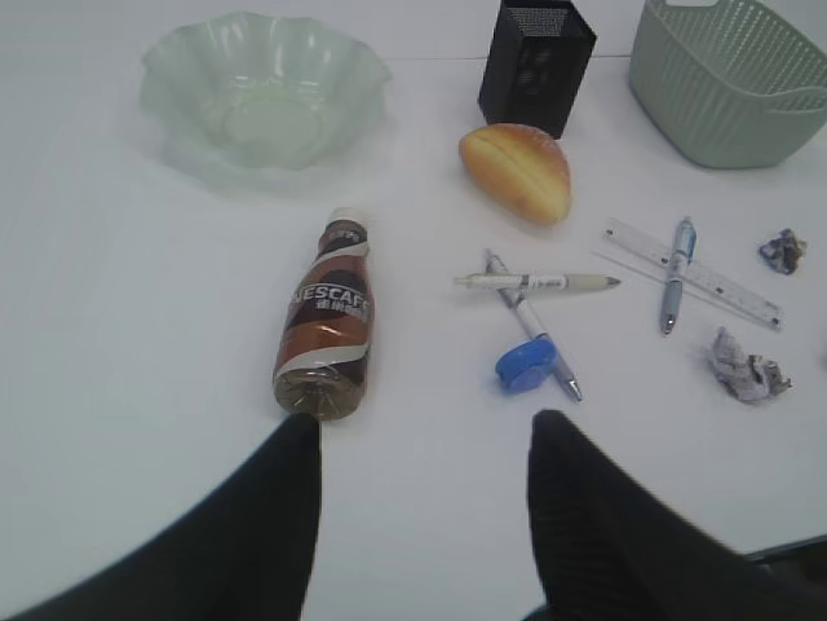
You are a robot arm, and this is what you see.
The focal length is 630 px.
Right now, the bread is 443 mm from the gripper tips.
